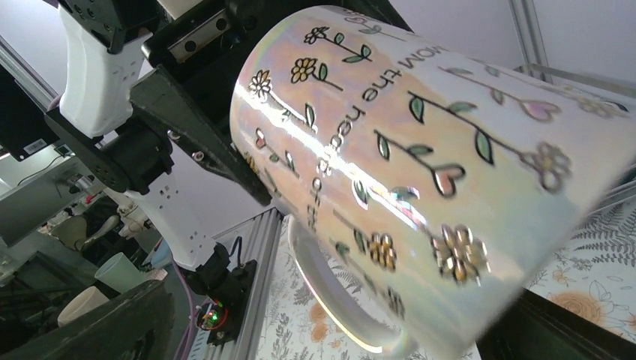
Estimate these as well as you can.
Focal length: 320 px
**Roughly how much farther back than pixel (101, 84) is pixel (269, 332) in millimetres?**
229

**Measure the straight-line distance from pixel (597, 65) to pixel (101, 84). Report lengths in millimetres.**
747

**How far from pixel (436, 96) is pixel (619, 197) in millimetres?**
486

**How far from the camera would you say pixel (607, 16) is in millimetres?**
479

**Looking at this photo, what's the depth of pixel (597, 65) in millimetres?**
552

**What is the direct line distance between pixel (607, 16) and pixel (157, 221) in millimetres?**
755

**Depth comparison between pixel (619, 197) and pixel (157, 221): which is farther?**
pixel (157, 221)

